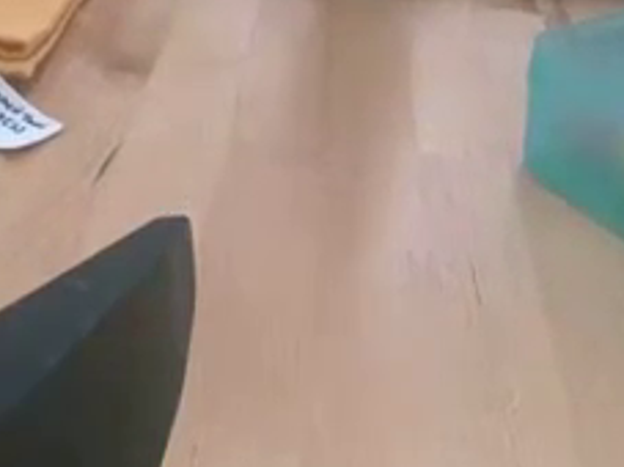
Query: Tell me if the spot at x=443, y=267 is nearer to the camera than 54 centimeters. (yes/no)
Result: Yes
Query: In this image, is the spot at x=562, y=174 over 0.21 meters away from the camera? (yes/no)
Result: Yes
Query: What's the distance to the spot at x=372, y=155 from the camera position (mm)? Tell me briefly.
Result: From the lens, the spot at x=372, y=155 is about 438 millimeters away.
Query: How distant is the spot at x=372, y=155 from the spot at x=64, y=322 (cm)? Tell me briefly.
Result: The spot at x=64, y=322 and the spot at x=372, y=155 are 36.6 centimeters apart.
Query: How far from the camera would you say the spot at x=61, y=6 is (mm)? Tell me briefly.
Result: The camera is separated from the spot at x=61, y=6 by 473 millimeters.
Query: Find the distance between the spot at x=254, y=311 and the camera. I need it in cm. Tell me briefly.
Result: Along the camera's viewing axis, the spot at x=254, y=311 is 34.8 centimeters out.
